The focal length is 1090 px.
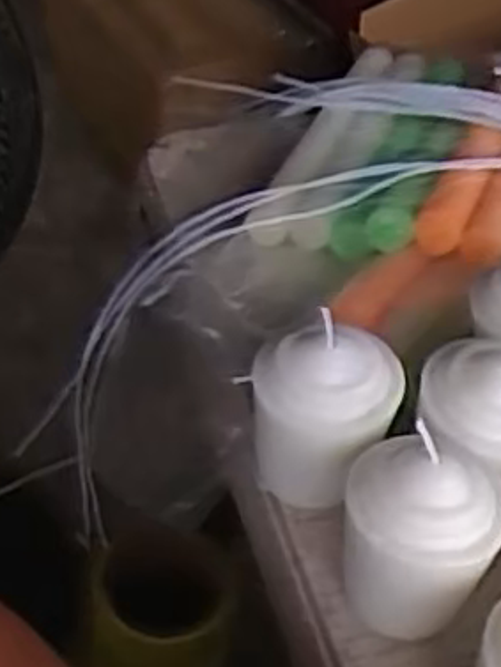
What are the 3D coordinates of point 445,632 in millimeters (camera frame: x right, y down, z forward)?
(74, 115, 429)

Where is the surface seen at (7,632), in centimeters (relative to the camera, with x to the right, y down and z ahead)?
(-8.3, 10.2, 36.6)

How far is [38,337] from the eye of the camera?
1678 millimetres

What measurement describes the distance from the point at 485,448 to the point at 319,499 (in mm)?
75

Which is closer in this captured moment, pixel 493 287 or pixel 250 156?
pixel 493 287

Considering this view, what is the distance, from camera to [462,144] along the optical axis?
0.594 metres

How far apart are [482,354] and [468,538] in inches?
3.22

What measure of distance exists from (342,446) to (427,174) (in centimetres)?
18.4

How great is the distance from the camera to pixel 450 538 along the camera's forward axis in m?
0.383

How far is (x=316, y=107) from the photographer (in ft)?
2.126

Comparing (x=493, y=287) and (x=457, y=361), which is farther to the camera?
(x=493, y=287)

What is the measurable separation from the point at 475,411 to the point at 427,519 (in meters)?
0.058

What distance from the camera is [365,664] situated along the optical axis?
421mm

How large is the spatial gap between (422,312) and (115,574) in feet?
1.179

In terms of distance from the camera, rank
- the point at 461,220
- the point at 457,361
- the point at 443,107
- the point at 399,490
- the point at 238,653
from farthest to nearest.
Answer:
1. the point at 238,653
2. the point at 443,107
3. the point at 461,220
4. the point at 457,361
5. the point at 399,490

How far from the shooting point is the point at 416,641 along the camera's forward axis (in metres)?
0.427

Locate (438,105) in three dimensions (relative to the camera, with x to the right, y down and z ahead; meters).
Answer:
(0.102, -0.125, 0.605)

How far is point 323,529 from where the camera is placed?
1.507 feet

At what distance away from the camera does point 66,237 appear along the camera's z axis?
5.430 ft

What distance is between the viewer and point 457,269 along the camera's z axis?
1.728 ft

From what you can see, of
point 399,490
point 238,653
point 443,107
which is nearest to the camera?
point 399,490

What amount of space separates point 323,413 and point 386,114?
26.2 centimetres

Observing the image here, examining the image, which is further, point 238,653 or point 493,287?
point 238,653
